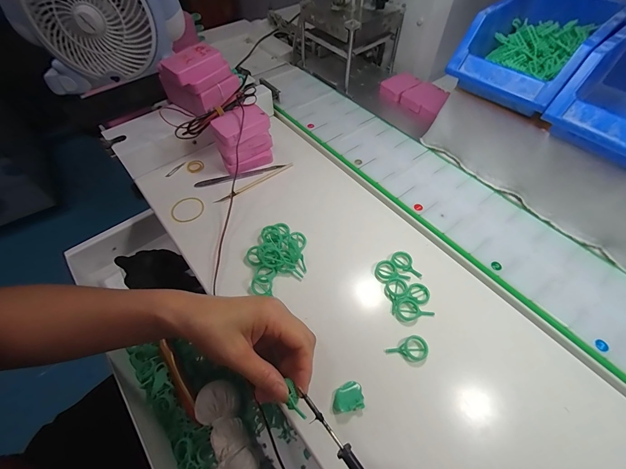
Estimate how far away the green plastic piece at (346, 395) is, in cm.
27.5
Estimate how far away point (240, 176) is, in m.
0.445
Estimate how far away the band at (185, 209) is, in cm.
41.5
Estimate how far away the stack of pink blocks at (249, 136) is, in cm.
43.8
